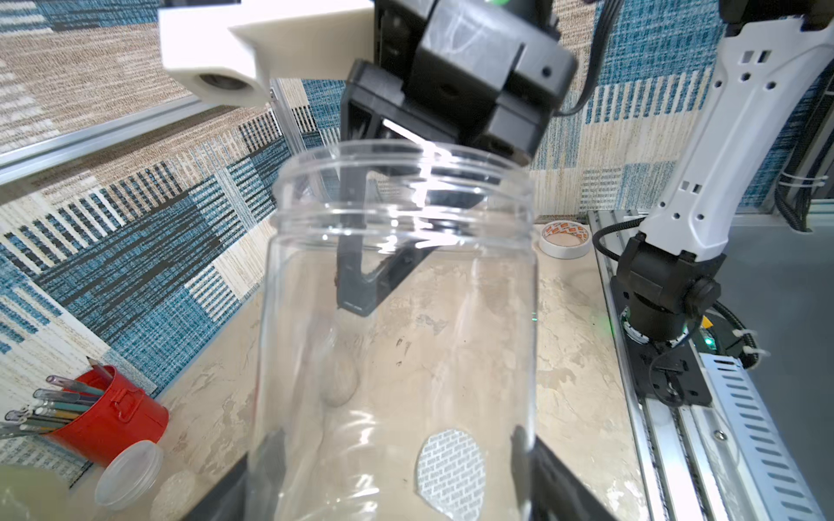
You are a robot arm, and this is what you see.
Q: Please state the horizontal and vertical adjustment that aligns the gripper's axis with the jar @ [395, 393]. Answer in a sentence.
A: You'd go 0.1 inches left and 1.4 inches up.
